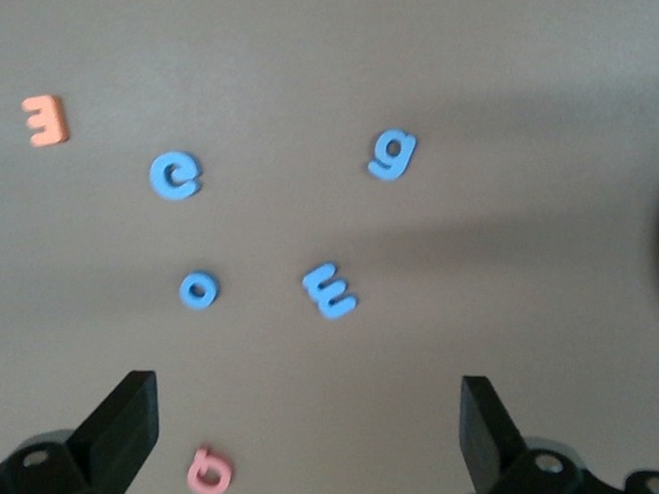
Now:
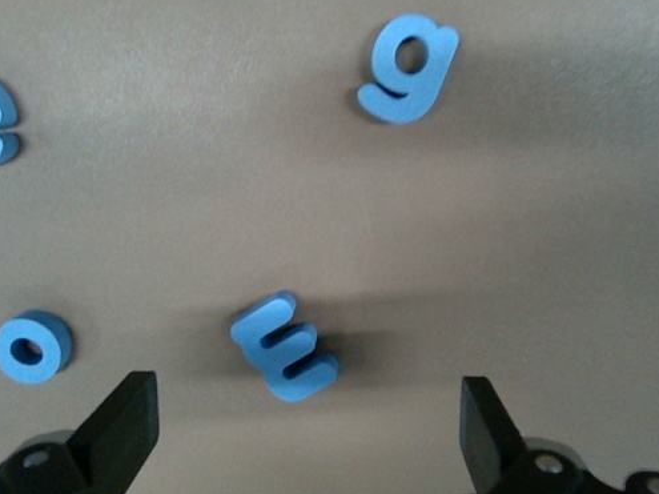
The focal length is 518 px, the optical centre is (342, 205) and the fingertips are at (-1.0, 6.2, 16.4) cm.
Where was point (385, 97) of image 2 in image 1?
[381, 167]
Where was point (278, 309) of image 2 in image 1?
[326, 270]
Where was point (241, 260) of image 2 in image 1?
[308, 245]
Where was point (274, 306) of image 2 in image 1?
[324, 268]
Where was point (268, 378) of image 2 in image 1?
[320, 306]
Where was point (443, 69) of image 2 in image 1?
[408, 155]
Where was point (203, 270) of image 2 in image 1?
[288, 250]
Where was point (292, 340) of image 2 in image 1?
[333, 286]
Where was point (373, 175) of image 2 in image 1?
[375, 203]
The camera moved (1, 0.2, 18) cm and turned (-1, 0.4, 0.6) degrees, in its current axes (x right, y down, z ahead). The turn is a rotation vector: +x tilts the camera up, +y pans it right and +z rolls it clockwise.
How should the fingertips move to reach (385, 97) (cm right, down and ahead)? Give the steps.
Same point in image 1: (381, 167)
Lens distortion: small
Corrected for the turn = (381, 167) rotated by (1, -0.4, -0.6) degrees = (377, 158)
Parallax in y = 158 − 97 = 61 px
Pixels from centre = 158 − 205 = -47 px
Depth = (focal length × move down − pixels from centre × move ahead) ÷ parallax = (518 × 0.2 − (-47) × 18) ÷ 61 = (103.6 − (-846)) ÷ 61 = 949.6 ÷ 61 = 15.6 cm
Right of the camera = (x − centre x) × depth ÷ focal length = (385 − 342) × 15.6 ÷ 518 = 1.3 cm
Down from the camera = (y − centre y) × depth ÷ focal length = (97 − 205) × 15.6 ÷ 518 = -3.3 cm
Offset = (right, down, depth) − fingertips = (1.3, -3.3, 15.6) − (-1.0, 6.2, 16.4) = (2.3, -9.5, -0.8) cm
Between the fingers? no
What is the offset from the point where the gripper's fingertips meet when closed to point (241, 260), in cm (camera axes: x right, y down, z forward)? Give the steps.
Same point in image 1: (308, 245)
Lens distortion: small
Corrected for the turn = (308, 245) rotated by (1, -0.4, -0.6) degrees = (305, 236)
Parallax in x = 305 − 241 = 64 px
Pixels from centre = 305 − 342 = -37 px
Depth = (focal length × move right − pixels from centre × move ahead) ÷ parallax = (518 × 1 − (-37) × 18) ÷ 64 = (518 − (-666)) ÷ 64 = 1184 ÷ 64 = 18.5 cm
Right of the camera = (x − centre x) × depth ÷ focal length = (241 − 342) × 18.5 ÷ 518 = -3.6 cm
Down from the camera = (y − centre y) × depth ÷ focal length = (260 − 205) × 18.5 ÷ 518 = 2.0 cm
Offset = (right, down, depth) − fingertips = (-3.6, 2.0, 18.5) − (-1.0, 6.2, 16.4) = (-2.6, -4.2, 2.1) cm
Between the fingers? no
